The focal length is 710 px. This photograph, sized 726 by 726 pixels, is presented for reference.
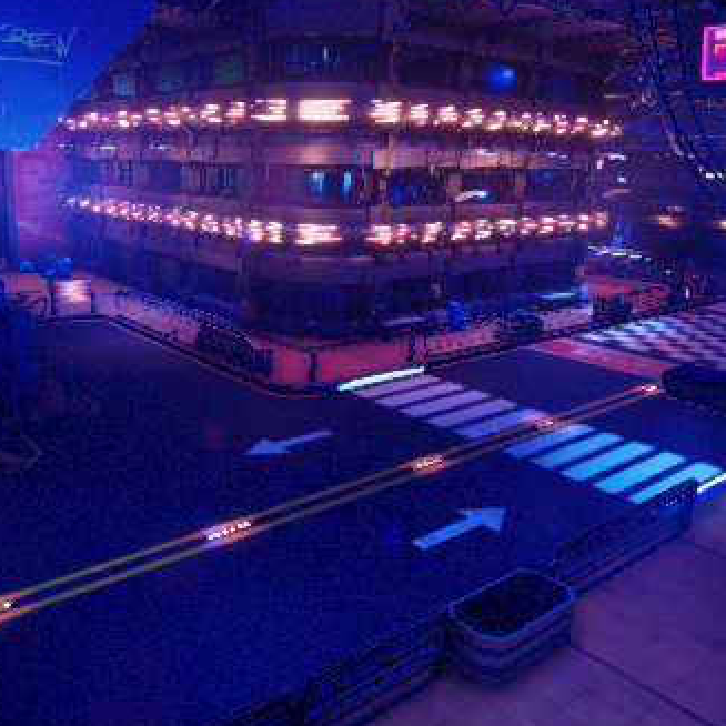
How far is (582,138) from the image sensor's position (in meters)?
38.9

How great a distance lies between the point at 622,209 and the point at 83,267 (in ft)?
159

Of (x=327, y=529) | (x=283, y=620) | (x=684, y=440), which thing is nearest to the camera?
(x=283, y=620)

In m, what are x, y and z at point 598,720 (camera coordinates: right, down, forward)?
(3.10, 4.90, 10.50)

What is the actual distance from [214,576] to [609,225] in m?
64.8

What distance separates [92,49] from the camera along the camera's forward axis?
16.7 metres

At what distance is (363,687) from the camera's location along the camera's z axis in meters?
9.56

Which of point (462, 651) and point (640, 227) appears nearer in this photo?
point (462, 651)

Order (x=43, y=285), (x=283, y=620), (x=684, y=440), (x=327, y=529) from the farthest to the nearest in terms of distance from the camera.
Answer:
(x=43, y=285) > (x=684, y=440) > (x=327, y=529) > (x=283, y=620)

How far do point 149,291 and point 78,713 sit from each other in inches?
1195

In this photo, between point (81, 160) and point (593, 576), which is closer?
point (593, 576)

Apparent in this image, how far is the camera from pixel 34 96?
15.9 metres

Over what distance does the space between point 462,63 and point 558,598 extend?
26.0 meters

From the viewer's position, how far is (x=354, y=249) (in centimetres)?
2972

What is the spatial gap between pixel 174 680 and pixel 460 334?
79.0 feet

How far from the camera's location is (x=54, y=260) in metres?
40.3

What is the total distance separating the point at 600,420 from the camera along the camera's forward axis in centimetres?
2335

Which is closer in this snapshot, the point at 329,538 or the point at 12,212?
the point at 329,538

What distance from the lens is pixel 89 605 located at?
1163 centimetres

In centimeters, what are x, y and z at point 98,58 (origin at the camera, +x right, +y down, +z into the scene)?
(-662, -761, 1683)

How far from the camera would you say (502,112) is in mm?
32571

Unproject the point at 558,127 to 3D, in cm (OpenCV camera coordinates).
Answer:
(878, -1108, 3573)

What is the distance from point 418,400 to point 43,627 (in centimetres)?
1493
